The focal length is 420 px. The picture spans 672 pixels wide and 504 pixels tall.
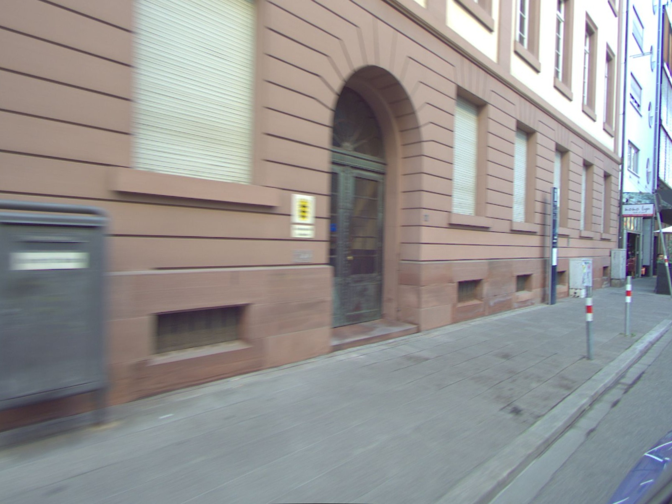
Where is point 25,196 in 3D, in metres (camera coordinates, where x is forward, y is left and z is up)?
(2.90, 2.21, 0.38)

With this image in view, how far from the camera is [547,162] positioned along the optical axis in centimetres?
1069

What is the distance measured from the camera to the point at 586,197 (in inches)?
553

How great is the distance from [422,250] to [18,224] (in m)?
5.34

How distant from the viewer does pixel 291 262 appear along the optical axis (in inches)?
186

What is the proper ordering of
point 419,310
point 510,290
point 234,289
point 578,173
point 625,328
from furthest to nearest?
point 578,173 → point 510,290 → point 625,328 → point 419,310 → point 234,289

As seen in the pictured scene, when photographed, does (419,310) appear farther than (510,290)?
No

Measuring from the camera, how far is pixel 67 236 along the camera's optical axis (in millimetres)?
2604

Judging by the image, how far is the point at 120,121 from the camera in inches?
131

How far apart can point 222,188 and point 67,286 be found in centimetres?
170

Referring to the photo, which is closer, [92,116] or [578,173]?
[92,116]

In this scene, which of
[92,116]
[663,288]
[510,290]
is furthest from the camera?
[663,288]

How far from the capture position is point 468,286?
8.19 m

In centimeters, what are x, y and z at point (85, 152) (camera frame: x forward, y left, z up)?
(315, 193, 74)

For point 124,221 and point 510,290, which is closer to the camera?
point 124,221

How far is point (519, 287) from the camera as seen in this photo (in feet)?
32.8

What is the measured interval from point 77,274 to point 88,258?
0.12m

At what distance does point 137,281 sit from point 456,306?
216 inches

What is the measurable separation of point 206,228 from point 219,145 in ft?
2.94

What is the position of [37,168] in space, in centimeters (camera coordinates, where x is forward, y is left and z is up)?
(294, 216, 58)

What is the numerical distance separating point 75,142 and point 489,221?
7.16 metres

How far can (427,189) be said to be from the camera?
670 centimetres

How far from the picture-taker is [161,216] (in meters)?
3.60
